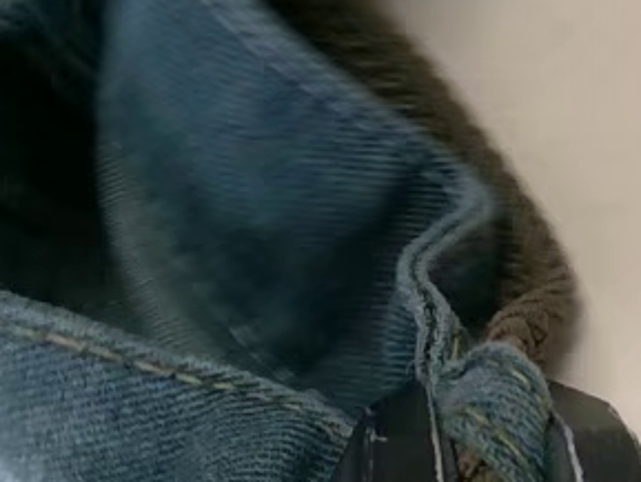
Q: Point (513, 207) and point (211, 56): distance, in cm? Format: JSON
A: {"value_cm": 4.7}
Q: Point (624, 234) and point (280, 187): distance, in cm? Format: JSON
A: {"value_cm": 4.6}
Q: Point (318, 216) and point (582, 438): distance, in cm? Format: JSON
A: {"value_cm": 5.6}
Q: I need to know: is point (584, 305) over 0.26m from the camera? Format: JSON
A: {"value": false}
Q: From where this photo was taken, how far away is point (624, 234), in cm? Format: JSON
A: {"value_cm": 10.3}
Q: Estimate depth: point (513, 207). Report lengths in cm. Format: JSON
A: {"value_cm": 11.4}
